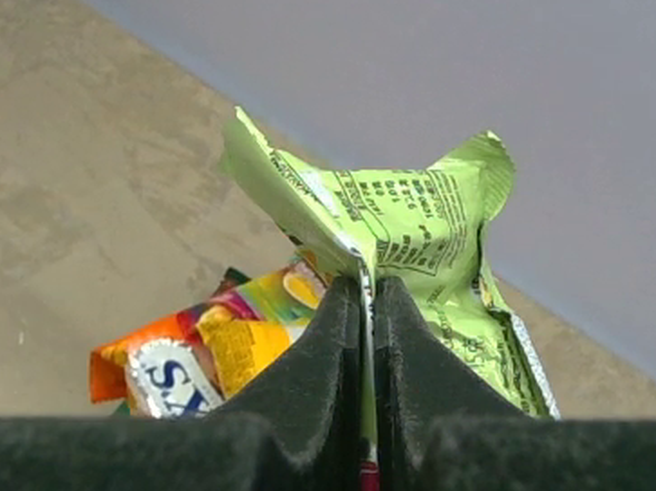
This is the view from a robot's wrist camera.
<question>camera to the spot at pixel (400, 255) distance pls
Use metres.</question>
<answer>about 0.155 metres</answer>
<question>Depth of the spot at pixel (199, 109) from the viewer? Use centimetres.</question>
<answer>about 70.7 centimetres</answer>
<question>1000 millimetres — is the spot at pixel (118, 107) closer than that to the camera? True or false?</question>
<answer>true</answer>
